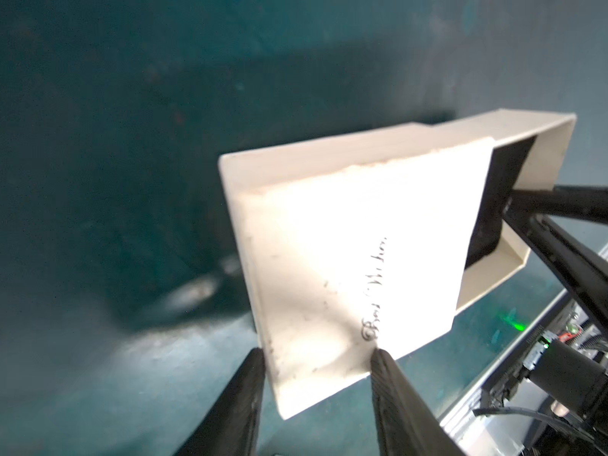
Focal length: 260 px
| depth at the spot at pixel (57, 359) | 8.4 centimetres |
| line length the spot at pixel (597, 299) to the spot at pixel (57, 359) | 20.6 centimetres |
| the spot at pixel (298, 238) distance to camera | 6.7 centimetres |
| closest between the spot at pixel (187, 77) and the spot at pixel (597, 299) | The spot at pixel (187, 77) |
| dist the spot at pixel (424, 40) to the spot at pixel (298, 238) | 9.4 centimetres |
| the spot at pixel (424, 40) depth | 9.8 centimetres |
